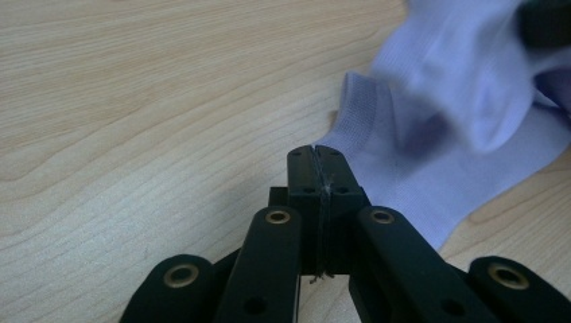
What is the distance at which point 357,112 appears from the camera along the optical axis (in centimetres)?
15.1

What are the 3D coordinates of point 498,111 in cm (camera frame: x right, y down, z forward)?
(7.4, -1.8, 10.0)

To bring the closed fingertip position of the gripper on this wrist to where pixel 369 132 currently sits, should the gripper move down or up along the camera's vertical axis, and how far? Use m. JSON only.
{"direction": "up", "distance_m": 0.022}

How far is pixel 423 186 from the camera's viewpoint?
0.456ft

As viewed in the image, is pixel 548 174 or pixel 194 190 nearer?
pixel 194 190

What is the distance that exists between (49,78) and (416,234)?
18.5 cm

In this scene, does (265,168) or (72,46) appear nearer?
(265,168)

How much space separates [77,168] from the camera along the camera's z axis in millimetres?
130

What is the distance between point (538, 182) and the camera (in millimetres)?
158

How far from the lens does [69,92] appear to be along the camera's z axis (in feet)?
0.488

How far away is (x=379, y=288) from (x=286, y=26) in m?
0.179

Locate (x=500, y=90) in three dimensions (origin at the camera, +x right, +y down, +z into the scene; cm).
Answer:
(7.3, -2.4, 9.9)

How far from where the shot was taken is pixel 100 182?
12.8 cm

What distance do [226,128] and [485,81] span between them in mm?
111

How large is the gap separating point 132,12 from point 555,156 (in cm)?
26.8

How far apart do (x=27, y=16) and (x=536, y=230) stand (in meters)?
0.302

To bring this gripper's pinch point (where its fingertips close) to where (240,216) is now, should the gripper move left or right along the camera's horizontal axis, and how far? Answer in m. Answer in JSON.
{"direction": "left", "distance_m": 0.030}

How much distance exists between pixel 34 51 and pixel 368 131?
18.5 cm

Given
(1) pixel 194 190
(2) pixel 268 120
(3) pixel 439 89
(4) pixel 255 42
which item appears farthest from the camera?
(4) pixel 255 42

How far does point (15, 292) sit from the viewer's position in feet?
0.345

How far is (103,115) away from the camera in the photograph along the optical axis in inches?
5.70

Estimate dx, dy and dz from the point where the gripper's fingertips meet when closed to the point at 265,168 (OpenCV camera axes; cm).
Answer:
(-1.9, -0.4, 2.8)

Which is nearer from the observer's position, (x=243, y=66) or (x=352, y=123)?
(x=352, y=123)

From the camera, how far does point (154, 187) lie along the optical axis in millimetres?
130

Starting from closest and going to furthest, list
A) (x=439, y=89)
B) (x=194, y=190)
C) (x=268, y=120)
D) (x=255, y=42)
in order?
1. (x=439, y=89)
2. (x=194, y=190)
3. (x=268, y=120)
4. (x=255, y=42)

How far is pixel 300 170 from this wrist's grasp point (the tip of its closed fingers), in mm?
30

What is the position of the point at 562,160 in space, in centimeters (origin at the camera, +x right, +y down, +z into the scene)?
(15.9, -0.1, 16.7)
